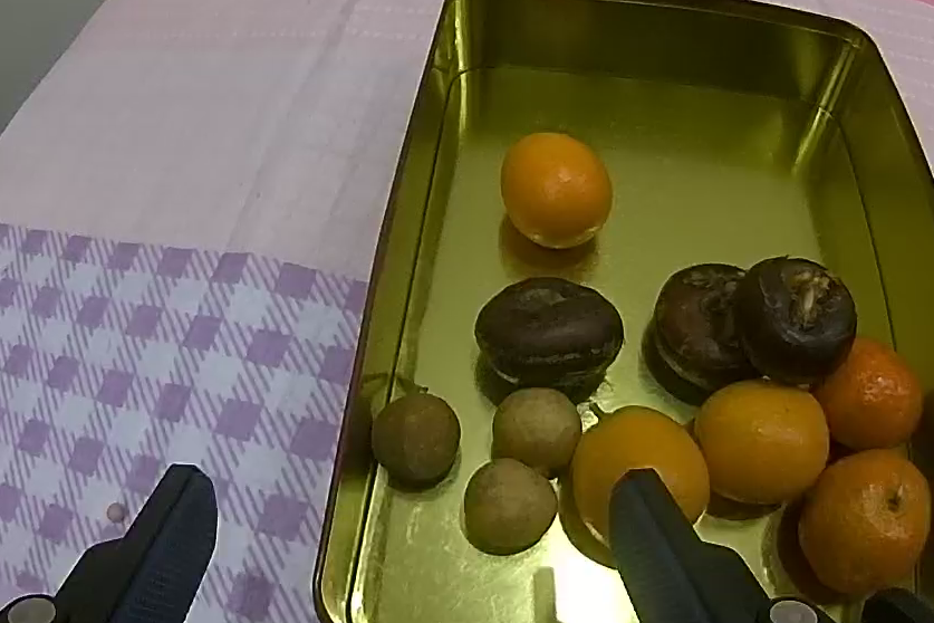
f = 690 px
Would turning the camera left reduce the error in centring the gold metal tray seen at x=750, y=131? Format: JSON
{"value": "no"}

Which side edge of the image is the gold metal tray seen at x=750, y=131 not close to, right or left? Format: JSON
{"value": "left"}

